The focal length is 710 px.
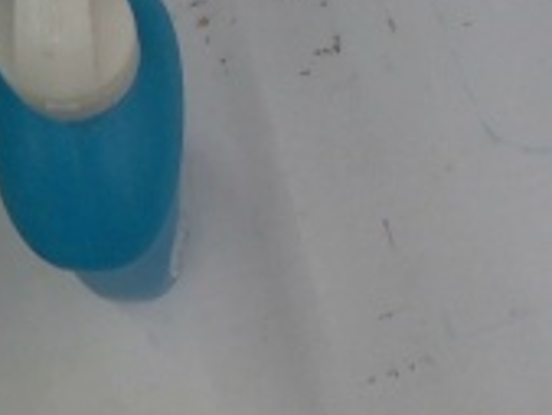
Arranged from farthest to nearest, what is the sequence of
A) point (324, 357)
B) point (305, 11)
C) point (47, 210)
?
point (305, 11) > point (324, 357) > point (47, 210)

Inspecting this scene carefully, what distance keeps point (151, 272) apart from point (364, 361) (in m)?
0.128

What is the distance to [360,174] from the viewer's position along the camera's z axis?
0.357 meters

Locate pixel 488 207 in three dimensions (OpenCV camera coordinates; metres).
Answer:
(0.104, 0.001, 0.361)

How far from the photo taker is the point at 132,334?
33.0 centimetres

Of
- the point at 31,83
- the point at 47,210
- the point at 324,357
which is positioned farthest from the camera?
the point at 324,357

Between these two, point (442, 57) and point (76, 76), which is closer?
point (76, 76)

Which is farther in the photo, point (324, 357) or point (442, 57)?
point (442, 57)

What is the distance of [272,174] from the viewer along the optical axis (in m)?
0.352

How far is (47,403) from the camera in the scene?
1.052 feet

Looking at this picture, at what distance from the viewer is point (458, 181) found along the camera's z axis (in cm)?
36.2

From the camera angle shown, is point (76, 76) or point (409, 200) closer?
point (76, 76)

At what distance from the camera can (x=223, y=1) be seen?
14.43 inches

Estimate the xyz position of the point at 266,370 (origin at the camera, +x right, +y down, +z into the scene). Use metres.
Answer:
(-0.005, 0.078, 0.334)

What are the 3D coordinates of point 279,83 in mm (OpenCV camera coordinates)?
(1, -61, 362)

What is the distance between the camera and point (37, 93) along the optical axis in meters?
0.157

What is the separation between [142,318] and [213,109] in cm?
10.9

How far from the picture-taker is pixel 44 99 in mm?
158

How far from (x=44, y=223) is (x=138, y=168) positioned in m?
0.030

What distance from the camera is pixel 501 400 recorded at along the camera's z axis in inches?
13.51

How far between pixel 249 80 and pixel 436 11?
103mm

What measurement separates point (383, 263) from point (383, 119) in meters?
0.072

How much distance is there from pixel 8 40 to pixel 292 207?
8.30 inches
